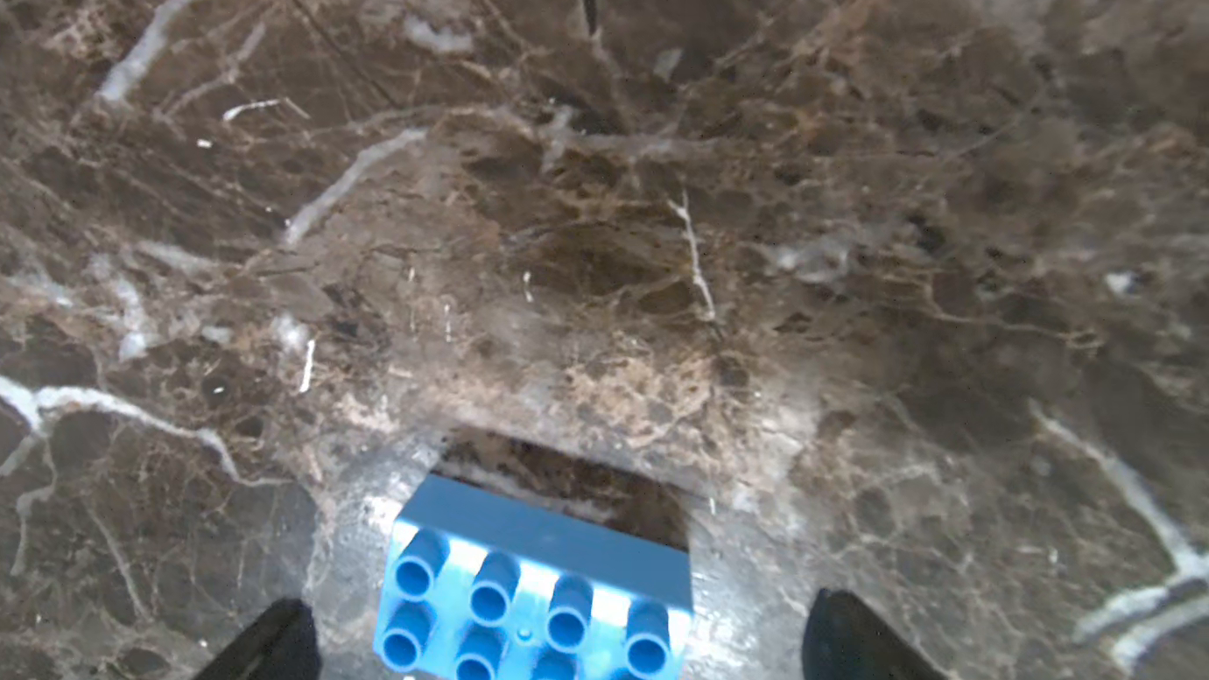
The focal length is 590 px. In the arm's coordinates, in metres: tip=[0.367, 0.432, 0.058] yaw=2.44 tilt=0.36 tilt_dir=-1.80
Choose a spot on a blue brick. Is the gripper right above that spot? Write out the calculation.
Blue brick: at (534, 606)
Spot straight below the gripper: (598, 499)
Error right in the picture ≈ -0.010 m
Error up in the picture ≈ -0.014 m
Picture right, in the arm's axes = (cos(yaw), sin(yaw)) = (cos(2.44), sin(2.44)) = (-0.764, 0.645)
Picture up, in the arm's axes = (-sin(yaw), cos(yaw)) = (-0.645, -0.764)
Move = error right × picture right + error up × picture up = -0.010 × (-0.764, 0.645) + (-0.014) × (-0.645, -0.764) = (0.017, 0.004) m
Target = tip + move = (0.367, 0.432) + (0.017, 0.004) = (0.384, 0.436) m
Length of the move = √(0.017² + 0.004²) = 0.017 m
Lined up (within 0.02 m)? 0.017 < 0.02, so yes
